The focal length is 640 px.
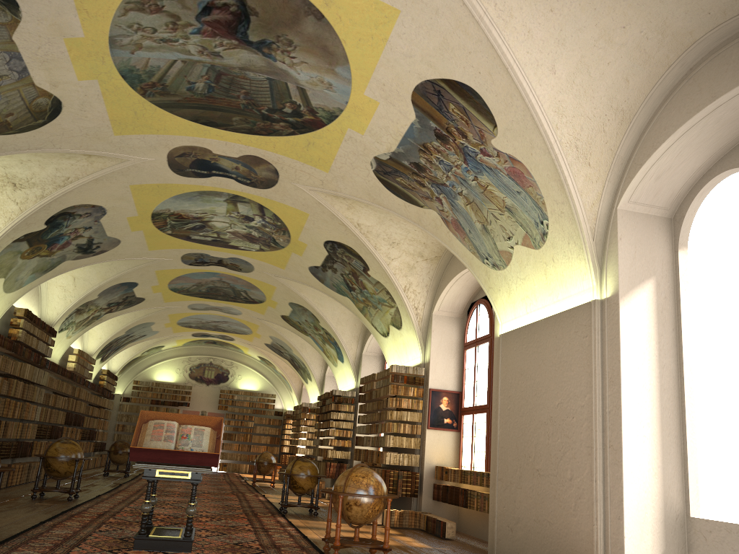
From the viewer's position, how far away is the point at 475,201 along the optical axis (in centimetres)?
1109

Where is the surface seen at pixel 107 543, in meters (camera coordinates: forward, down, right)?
(9.39, 3.72, -3.84)

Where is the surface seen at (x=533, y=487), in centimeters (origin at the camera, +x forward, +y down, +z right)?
(1014, 313, 260)

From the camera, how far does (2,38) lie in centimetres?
896

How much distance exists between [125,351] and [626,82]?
33.5m

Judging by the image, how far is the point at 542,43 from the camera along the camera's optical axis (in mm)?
8011

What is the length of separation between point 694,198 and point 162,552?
29.4 ft

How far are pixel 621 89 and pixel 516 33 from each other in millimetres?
1629

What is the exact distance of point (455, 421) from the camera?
16.0 metres

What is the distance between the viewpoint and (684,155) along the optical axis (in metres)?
8.48

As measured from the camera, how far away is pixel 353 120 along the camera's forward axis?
11120mm

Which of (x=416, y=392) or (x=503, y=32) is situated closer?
(x=503, y=32)

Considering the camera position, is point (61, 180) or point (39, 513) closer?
point (39, 513)

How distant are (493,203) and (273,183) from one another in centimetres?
589

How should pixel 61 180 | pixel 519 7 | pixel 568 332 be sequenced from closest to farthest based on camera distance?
pixel 519 7 → pixel 568 332 → pixel 61 180

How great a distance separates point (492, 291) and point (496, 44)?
205 inches

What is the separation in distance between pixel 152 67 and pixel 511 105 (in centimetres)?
581

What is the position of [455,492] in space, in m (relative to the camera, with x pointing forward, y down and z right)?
(14.13, 4.47, 1.89)

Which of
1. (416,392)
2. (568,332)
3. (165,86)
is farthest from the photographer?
(416,392)

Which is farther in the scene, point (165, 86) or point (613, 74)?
point (165, 86)

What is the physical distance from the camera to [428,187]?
1182 centimetres

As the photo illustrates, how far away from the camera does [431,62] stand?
8972mm

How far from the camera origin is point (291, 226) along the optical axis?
16888 millimetres
